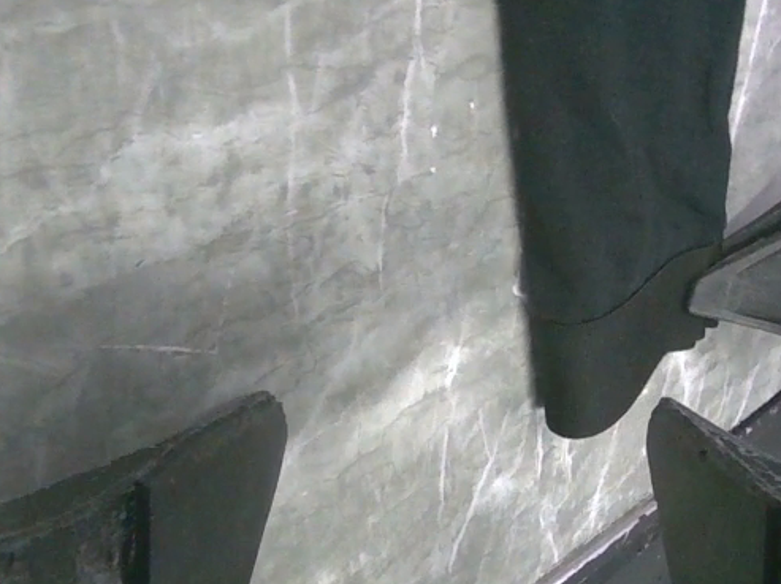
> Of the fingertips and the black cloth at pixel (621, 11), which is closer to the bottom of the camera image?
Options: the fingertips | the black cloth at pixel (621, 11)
the fingertips
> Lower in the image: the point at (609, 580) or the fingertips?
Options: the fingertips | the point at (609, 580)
the point at (609, 580)
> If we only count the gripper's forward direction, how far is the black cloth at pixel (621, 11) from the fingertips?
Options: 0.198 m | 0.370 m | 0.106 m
0.106 m
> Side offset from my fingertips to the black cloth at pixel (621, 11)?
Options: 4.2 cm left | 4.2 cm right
4.2 cm right
